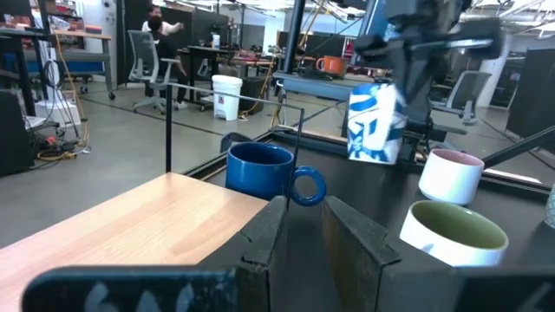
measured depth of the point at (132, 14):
4511 mm
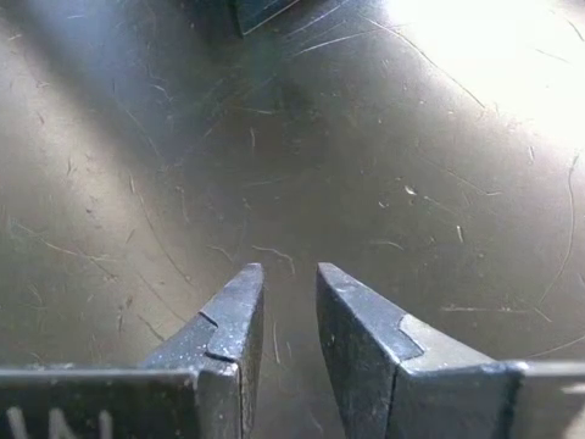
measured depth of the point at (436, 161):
227 mm
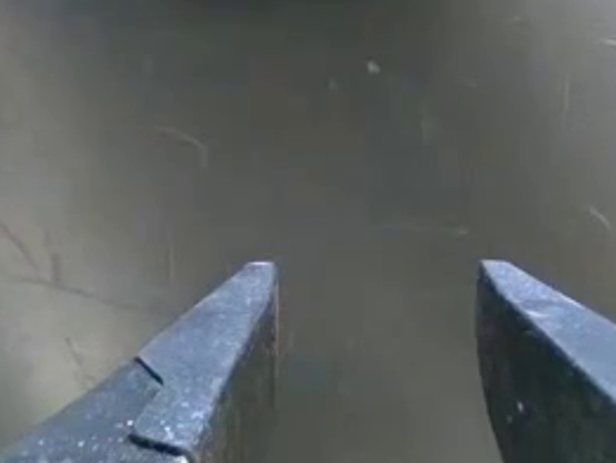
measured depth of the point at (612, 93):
308 mm
